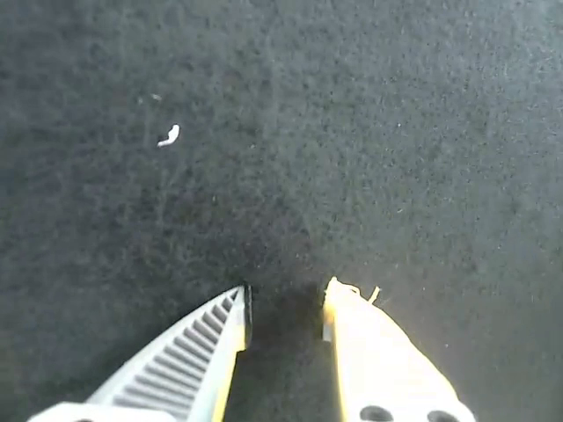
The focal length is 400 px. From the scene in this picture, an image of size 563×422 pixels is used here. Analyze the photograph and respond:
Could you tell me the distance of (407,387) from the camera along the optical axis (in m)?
0.077

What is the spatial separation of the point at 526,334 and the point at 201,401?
0.642ft

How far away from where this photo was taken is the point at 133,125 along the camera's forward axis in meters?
0.093

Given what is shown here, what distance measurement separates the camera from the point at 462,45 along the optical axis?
146 mm

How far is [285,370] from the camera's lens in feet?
0.429

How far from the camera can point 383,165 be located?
135 mm

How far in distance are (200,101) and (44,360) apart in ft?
0.235

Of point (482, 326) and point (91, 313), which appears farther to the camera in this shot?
point (482, 326)

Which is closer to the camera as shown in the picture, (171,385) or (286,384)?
(171,385)

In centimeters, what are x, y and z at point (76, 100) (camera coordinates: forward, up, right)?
(8.7, 2.3, -4.2)

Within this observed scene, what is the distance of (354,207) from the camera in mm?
131

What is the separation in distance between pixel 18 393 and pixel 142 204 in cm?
5.1

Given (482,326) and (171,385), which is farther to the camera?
(482,326)

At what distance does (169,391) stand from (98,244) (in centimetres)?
3.8

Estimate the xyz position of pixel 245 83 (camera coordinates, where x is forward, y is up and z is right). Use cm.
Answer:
(10.7, 3.3, -0.7)

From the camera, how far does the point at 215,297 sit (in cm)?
11.2

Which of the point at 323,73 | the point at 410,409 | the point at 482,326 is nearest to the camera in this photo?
the point at 410,409

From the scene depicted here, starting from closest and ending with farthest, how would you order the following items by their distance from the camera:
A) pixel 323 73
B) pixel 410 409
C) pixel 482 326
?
pixel 410 409 < pixel 323 73 < pixel 482 326

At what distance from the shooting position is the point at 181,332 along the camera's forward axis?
0.300 ft

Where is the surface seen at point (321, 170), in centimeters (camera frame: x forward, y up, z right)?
(12.4, 1.1, 1.5)

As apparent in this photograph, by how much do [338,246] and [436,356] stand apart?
0.073 metres

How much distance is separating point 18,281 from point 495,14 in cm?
17.9

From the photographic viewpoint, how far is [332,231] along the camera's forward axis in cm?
12.8
